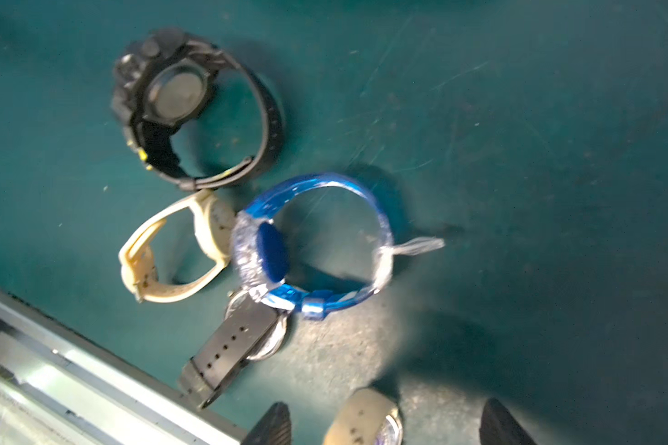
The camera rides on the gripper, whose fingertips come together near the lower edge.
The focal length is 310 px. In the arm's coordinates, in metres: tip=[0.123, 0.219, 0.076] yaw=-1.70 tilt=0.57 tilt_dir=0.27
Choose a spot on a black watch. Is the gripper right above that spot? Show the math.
Black watch: at (166, 68)
Spot straight below the gripper: (409, 365)
Error right in the image ≈ -0.117 m
Error up in the image ≈ 0.141 m
Image right, in the arm's axes = (cos(yaw), sin(yaw)) = (cos(-1.70), sin(-1.70)) = (-0.129, -0.992)
Image up, in the arm's axes = (-sin(yaw), cos(yaw)) = (0.992, -0.129)
Move = error right * image right + error up * image up = -0.117 * (-0.129, -0.992) + 0.141 * (0.992, -0.129) = (0.155, 0.098) m
New position = tip + move = (0.123, 0.219) + (0.155, 0.098) = (0.278, 0.317) m
Distance to move = sqrt(0.155^2 + 0.098^2) = 0.183 m
Lined up (within 0.02 m)? 0.183 >= 0.02, so no
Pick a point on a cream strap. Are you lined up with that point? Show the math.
Cream strap: at (212, 213)
Spot straight below the gripper: (409, 365)
Error right in the image ≈ -0.107 m
Error up in the image ≈ 0.076 m
Image right, in the arm's axes = (cos(yaw), sin(yaw)) = (cos(-1.70), sin(-1.70)) = (-0.129, -0.992)
Image up, in the arm's axes = (-sin(yaw), cos(yaw)) = (0.992, -0.129)
Move = error right * image right + error up * image up = -0.107 * (-0.129, -0.992) + 0.076 * (0.992, -0.129) = (0.089, 0.096) m
New position = tip + move = (0.123, 0.219) + (0.089, 0.096) = (0.212, 0.315) m
Distance to move = sqrt(0.089^2 + 0.096^2) = 0.131 m
Lined up (within 0.02 m)? 0.131 >= 0.02, so no
